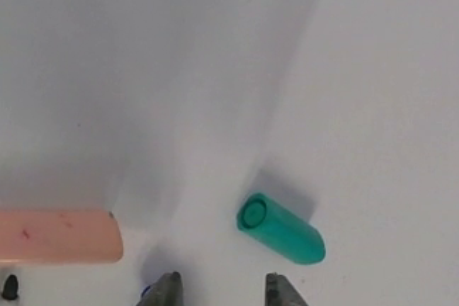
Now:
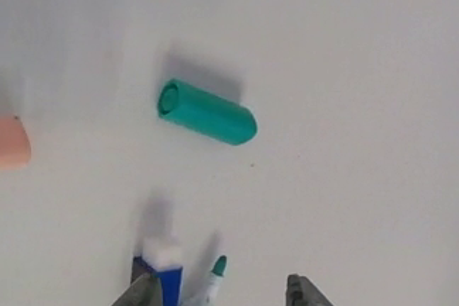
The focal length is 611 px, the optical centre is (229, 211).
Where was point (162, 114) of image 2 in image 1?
[244, 227]
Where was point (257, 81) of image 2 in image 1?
[329, 203]
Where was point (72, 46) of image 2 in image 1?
[179, 149]
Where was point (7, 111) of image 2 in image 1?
[101, 205]
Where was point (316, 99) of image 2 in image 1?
[373, 224]
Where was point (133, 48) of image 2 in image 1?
[232, 158]
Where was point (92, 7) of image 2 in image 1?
[207, 115]
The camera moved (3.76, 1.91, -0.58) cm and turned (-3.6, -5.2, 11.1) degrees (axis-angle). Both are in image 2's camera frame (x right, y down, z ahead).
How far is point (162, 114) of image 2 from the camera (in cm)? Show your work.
Match in image 1: (244, 227)
Lens distortion: small
Corrected for the turn = (244, 227) rotated by (3.6, 5.2, -11.1) degrees = (299, 180)
Parallax in x = 299 − 162 = 137 px
Pixels from centre = 299 − 229 = 70 px
Depth = (focal length × move right − pixels from centre × move ahead) / parallax = (611 × 3.76 − 70 × (-0.58)) / 137 = (2297.36 − (-40.6)) / 137 = 2337.96 / 137 = 17.1 cm
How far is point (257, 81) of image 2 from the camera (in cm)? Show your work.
Match in image 1: (329, 203)
Lens distortion: small
Corrected for the turn = (329, 203) rotated by (3.6, 5.2, -11.1) degrees = (380, 139)
Parallax in x = 380 − 257 = 123 px
Pixels from centre = 380 − 229 = 151 px
Depth = (focal length × move right − pixels from centre × move ahead) / parallax = (611 × 3.76 − 151 × (-0.58)) / 123 = (2297.36 − (-87.58)) / 123 = 2384.94 / 123 = 19.4 cm
